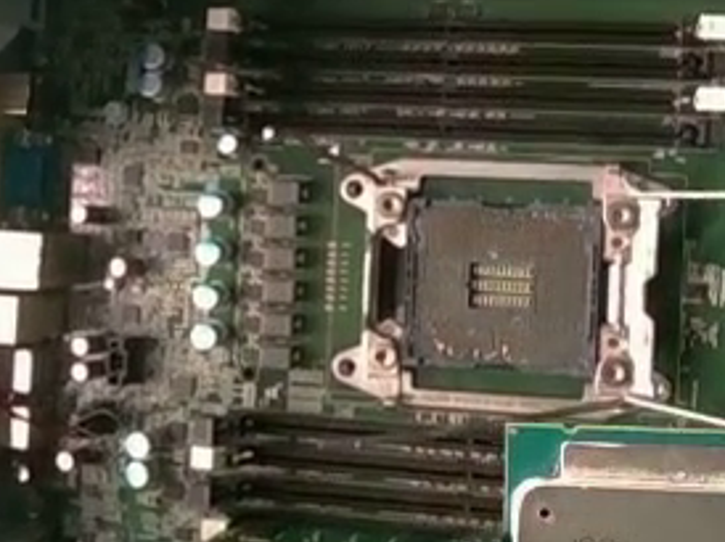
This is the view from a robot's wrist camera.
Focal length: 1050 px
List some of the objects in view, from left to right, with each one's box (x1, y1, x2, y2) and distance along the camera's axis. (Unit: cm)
- black RAM slot: [209, 468, 503, 518], 31.3 cm
- black RAM slot: [220, 410, 503, 455], 32.4 cm
- black RAM slot: [222, 500, 490, 537], 32.5 cm
- black RAM slot: [225, 439, 503, 481], 32.1 cm
- black RAM slot: [246, 108, 717, 151], 30.9 cm
- black RAM slot: [246, 21, 704, 50], 31.5 cm
- black RAM slot: [246, 77, 693, 116], 32.3 cm
- black RAM slot: [246, 90, 683, 122], 31.9 cm
- metal CPU socket: [331, 159, 667, 412], 31.7 cm

